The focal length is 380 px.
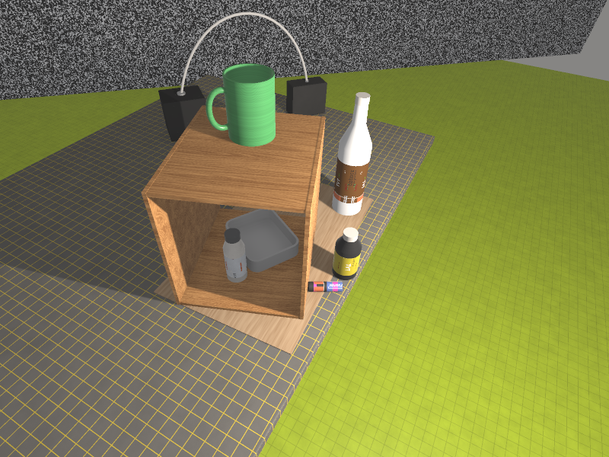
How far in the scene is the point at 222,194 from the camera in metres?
0.57

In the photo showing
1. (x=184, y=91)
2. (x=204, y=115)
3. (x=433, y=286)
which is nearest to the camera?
(x=204, y=115)

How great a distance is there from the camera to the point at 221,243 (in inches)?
34.35

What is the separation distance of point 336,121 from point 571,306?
1505 millimetres

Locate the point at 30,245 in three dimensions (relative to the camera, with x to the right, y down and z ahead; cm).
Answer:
(-61.6, 3.9, 85.5)

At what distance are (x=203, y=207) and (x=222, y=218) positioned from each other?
0.10 metres

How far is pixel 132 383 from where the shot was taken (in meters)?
0.64

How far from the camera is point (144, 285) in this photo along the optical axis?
0.79 m

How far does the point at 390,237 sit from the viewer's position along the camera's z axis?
2.17 meters

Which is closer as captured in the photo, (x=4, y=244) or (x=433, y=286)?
(x=4, y=244)

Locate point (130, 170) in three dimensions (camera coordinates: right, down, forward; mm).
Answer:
(-493, -163, 1077)

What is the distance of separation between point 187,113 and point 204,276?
59.5cm

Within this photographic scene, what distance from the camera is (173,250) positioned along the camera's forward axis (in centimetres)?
69.3

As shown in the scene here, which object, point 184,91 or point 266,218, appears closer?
point 266,218

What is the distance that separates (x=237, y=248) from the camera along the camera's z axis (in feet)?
2.40

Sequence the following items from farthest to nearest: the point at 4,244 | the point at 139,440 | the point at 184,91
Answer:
1. the point at 184,91
2. the point at 4,244
3. the point at 139,440

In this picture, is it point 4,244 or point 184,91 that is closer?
point 4,244

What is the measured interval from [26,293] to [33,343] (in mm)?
128

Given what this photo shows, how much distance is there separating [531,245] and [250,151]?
2.06m

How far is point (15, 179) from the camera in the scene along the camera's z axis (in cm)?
102.8

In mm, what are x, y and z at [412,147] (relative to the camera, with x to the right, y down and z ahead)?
(352, -263, 1233)

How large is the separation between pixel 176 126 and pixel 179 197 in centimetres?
69.7

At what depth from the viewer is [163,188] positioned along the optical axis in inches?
22.58
